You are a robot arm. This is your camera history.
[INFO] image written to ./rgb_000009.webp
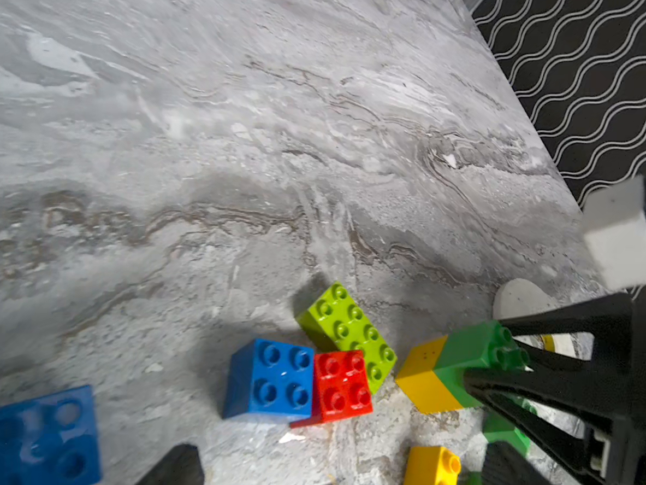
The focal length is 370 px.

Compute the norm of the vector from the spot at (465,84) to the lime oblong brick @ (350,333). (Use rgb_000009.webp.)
about 0.447 m
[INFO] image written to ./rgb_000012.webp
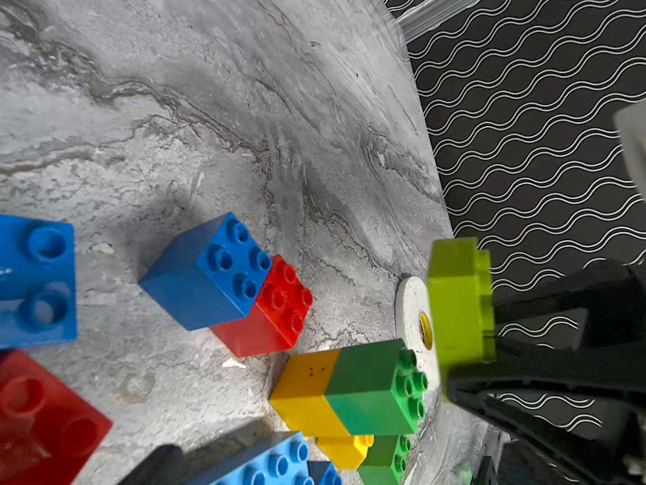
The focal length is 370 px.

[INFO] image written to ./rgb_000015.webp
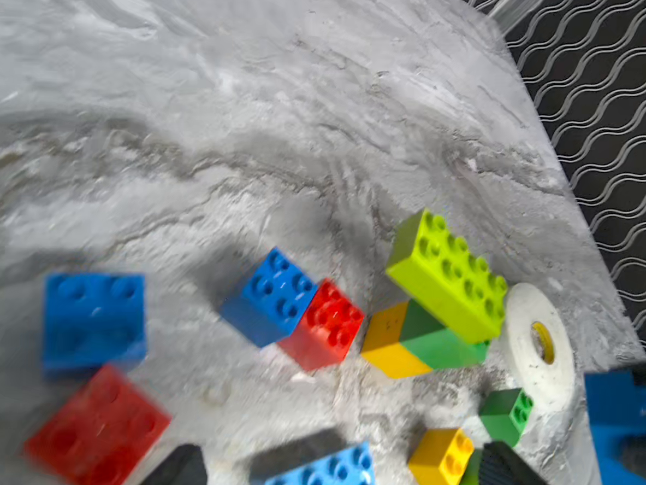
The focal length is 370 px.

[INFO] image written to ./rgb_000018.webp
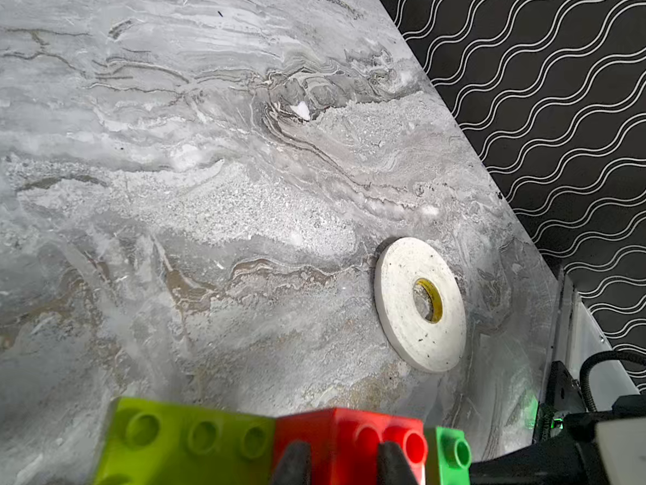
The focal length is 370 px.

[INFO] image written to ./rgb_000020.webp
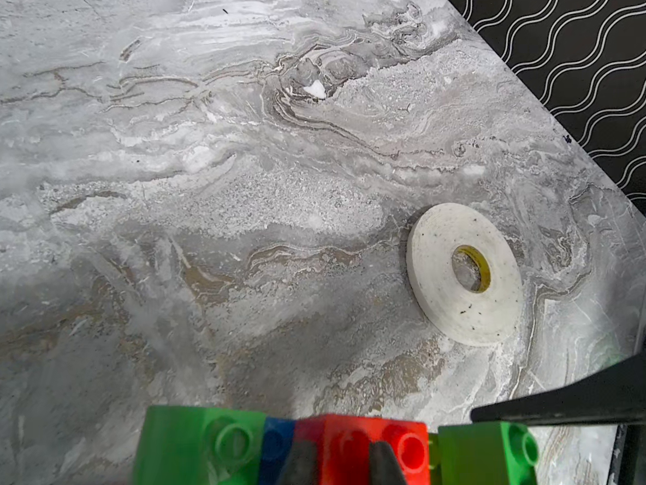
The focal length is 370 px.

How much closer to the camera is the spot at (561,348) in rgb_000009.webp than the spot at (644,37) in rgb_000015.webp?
0.193 m
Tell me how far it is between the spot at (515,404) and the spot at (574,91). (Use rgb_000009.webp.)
about 0.607 m
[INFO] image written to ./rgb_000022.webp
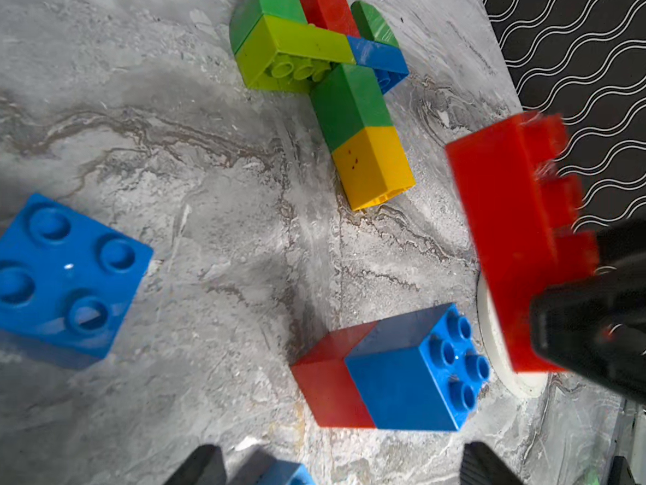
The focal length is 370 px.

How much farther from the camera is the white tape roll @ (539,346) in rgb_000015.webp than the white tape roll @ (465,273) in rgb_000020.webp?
0.054 m
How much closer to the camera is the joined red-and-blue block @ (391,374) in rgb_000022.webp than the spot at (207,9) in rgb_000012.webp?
0.117 m
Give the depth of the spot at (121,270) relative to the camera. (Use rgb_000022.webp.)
about 0.104 m
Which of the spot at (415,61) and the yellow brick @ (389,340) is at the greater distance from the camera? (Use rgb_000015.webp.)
the spot at (415,61)
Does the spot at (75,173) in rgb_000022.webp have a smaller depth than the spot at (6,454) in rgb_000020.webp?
yes
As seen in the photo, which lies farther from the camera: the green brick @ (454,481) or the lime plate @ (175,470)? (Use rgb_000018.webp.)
the green brick
